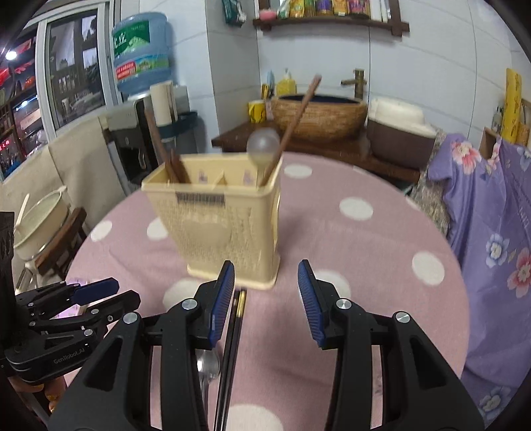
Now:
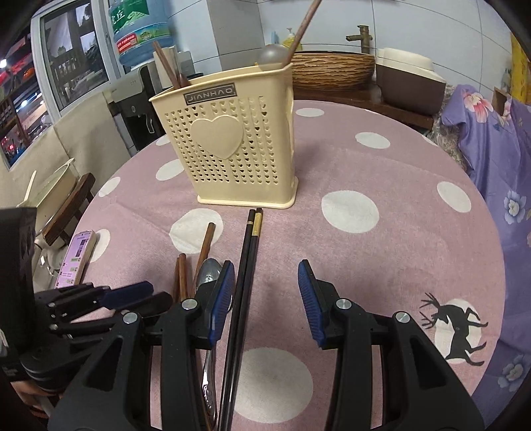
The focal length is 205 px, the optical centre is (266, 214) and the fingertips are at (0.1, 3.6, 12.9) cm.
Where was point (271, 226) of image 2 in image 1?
[254, 306]
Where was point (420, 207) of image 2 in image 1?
[392, 285]
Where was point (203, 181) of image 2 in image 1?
[192, 257]
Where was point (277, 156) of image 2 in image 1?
[261, 253]
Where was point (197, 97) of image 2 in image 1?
[188, 200]
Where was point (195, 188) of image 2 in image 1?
[185, 261]
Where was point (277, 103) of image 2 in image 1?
[263, 217]
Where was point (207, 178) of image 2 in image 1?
[196, 256]
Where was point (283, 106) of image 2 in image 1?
[268, 218]
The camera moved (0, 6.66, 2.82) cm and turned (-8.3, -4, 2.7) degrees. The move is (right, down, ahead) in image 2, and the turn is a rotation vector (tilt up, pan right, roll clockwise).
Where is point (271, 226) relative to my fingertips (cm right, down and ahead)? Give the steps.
Same point in image 1: (254, 306)
Lens distortion: too large to triangulate
Estimated depth: about 22.6 cm
Right of the camera = (x - centre x) * depth / focal length = (271 - 266) * 22.6 / 205 = 0.6 cm
Down from the camera = (y - centre y) * depth / focal length = (226 - 214) * 22.6 / 205 = 1.3 cm
From the fingertips = (right, down, depth) - fingertips = (0.6, 1.3, 22.6) - (0.1, 3.6, 12.9) = (0.5, -2.3, 9.7) cm
Between the fingers? no
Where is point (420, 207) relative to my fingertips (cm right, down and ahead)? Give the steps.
Same point in image 1: (392, 285)
Lens distortion: too large to triangulate
Estimated depth: about 20.8 cm
Right of the camera: about 20.0 cm
Down from the camera: about -0.9 cm
From the fingertips = (right, down, depth) - fingertips = (20.0, -0.9, 20.8) - (0.1, 3.6, 12.9) = (19.9, -4.5, 7.9) cm
Between the fingers? no
